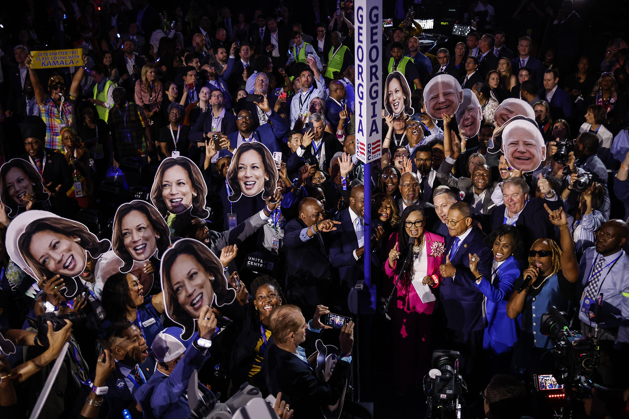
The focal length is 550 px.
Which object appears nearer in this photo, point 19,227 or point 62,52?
point 19,227

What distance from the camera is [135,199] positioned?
5.67 m

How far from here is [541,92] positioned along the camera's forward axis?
8031 mm

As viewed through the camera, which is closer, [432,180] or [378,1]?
[378,1]

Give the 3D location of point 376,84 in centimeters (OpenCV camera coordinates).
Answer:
(46, -93, 407)

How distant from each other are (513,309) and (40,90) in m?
6.60

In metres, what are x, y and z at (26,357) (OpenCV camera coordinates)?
(-2.16, 1.11, 4.09)

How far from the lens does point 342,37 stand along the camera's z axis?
11312 mm

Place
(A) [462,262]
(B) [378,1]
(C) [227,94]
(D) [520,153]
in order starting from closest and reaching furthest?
(B) [378,1] → (A) [462,262] → (D) [520,153] → (C) [227,94]

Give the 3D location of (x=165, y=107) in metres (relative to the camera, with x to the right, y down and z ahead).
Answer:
(-2.38, -1.64, 8.74)

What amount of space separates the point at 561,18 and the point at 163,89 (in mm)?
7693

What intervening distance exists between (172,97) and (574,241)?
5.91 meters

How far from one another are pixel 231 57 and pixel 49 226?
241 inches

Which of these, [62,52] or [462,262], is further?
[62,52]

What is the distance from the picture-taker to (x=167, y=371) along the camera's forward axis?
12.8ft

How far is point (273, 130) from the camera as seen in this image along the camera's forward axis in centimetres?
714

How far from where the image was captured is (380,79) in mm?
4082

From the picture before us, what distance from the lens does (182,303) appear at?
4289mm

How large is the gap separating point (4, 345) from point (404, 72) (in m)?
6.88

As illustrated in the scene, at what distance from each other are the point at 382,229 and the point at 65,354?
9.33 feet

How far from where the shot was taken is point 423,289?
4766 millimetres

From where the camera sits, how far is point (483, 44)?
883cm

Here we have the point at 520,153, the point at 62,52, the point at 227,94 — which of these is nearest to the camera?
the point at 520,153
